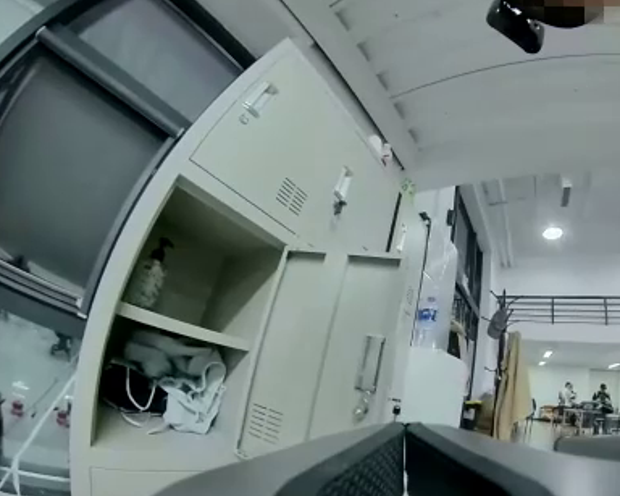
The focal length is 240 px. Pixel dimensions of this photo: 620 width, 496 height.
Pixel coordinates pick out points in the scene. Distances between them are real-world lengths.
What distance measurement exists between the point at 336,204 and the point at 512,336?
179.5 cm

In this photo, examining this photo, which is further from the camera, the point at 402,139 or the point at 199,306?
the point at 402,139

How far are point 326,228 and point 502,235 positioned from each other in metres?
6.26

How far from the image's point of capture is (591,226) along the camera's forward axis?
3.15 m

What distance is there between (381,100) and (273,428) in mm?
1882

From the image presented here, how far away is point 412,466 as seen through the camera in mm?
69

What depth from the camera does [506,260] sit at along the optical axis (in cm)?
487.6

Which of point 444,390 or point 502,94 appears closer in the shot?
point 444,390

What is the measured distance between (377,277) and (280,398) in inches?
10.74

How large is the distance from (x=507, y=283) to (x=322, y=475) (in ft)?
21.68

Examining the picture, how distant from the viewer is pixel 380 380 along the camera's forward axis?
32.0 cm

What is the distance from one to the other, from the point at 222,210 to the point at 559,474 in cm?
51.2

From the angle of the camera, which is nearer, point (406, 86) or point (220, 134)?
point (220, 134)

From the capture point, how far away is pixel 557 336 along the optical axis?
10.713 ft

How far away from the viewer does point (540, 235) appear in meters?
4.17

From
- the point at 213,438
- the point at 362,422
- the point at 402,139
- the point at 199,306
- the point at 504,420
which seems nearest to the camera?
the point at 362,422

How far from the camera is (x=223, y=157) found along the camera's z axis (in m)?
0.46

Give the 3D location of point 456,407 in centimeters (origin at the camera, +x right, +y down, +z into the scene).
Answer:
(64.9, 74.6, 83.3)

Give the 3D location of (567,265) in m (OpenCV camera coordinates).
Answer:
(5.925, 0.068, 3.698)

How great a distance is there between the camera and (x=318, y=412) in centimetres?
33.6

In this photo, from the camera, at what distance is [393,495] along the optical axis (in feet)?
0.20

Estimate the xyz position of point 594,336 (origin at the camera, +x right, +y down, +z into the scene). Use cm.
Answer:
(594.9, 160.6, 262.7)

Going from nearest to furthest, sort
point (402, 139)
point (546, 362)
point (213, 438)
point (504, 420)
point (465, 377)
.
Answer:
point (213, 438) → point (465, 377) → point (504, 420) → point (402, 139) → point (546, 362)
